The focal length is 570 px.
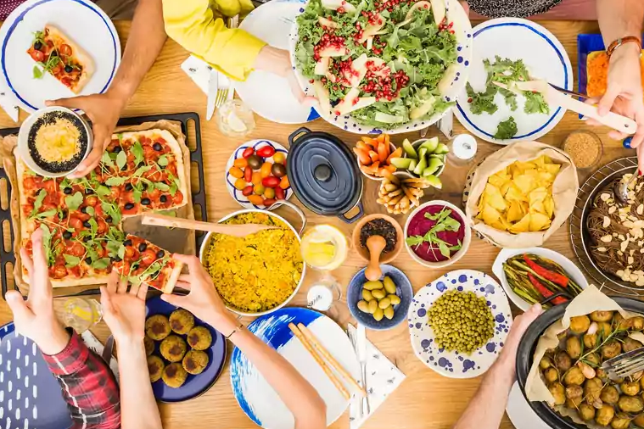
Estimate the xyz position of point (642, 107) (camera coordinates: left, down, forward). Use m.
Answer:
(-1.00, -0.34, 1.65)

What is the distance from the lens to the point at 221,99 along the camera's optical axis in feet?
6.46

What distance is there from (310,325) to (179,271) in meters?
0.46

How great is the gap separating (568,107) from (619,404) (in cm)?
88

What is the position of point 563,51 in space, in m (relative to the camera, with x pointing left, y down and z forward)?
(-0.80, -0.54, 1.78)

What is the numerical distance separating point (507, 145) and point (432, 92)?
1.09 feet

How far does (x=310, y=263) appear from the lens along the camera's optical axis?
1.85m

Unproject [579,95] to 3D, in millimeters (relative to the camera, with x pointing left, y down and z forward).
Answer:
(-829, -384, 1729)

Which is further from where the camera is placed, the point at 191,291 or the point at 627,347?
the point at 191,291

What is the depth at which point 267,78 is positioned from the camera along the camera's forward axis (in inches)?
76.0

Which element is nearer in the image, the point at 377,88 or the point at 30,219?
the point at 377,88

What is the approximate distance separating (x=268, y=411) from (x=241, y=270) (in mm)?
476

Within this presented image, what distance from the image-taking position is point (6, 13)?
6.91 ft

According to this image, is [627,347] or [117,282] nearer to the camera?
[627,347]

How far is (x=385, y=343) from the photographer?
6.12 feet

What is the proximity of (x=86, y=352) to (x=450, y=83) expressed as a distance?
1.44m

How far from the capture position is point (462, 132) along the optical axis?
1.87 meters

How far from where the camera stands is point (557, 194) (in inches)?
64.5

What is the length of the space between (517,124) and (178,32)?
1128mm

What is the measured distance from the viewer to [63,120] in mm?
1797

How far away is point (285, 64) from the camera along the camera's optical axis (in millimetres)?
1822
